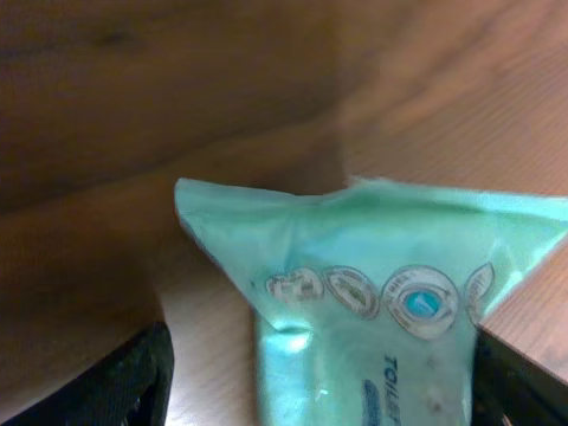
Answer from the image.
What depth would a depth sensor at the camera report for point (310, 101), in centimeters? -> Close to 11.7 centimetres.
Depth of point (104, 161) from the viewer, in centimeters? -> About 9.2 centimetres from the camera.
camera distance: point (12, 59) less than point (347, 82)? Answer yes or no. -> yes
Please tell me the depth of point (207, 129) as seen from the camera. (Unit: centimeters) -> It's 10.3 centimetres away.
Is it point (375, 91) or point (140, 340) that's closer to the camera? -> The closer one is point (140, 340).
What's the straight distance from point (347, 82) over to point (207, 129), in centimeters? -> About 5.0 centimetres apart.
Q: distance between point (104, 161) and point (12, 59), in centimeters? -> I get 2.6 centimetres.
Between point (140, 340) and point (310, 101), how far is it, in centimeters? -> Looks like 8.0 centimetres.
